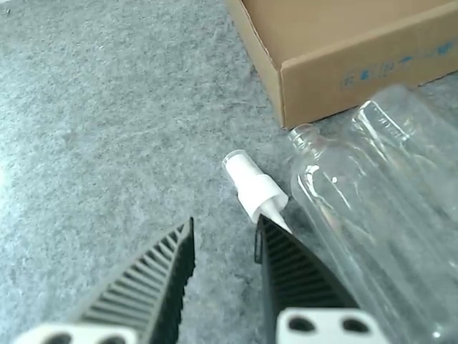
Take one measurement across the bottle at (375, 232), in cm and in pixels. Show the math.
Actual size ~ 4.6 cm
Endpoints: (334, 260), (415, 207)
Size in pixels = sqrt((415 - 334)**2 + (260 - 207)**2) = 97 px
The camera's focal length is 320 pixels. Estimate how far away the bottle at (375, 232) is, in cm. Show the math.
Distance = focal length * actual size / size in pixels = 320 * 4.6 / 97 = 15.2 cm
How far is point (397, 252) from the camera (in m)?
0.148
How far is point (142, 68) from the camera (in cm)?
28.1
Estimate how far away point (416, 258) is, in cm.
14.5
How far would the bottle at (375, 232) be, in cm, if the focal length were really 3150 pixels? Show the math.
Distance = focal length * actual size / size in pixels = 3150 * 4.6 / 97 = 149.4 cm
